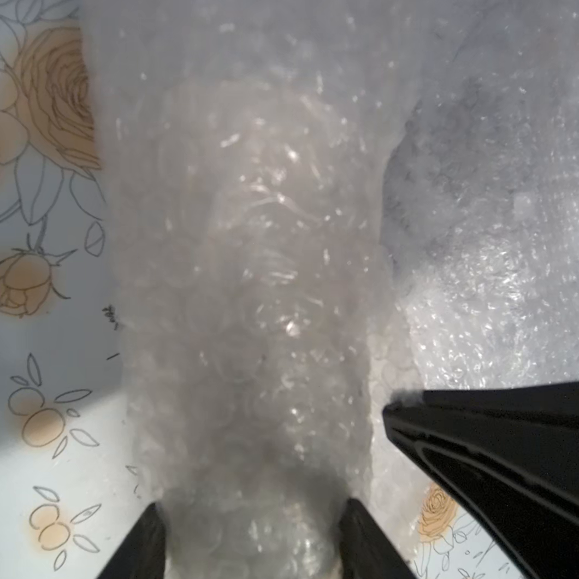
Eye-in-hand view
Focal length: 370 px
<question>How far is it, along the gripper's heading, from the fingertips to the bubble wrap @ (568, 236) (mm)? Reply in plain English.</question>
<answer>The along-axis distance from the fingertips to the bubble wrap @ (568, 236) works out to 149 mm.</answer>
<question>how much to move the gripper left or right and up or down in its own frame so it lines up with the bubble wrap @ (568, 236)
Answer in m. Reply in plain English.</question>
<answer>To line the gripper up with the bubble wrap @ (568, 236) in its own frame, it should move 0.189 m right and 0.026 m up.</answer>
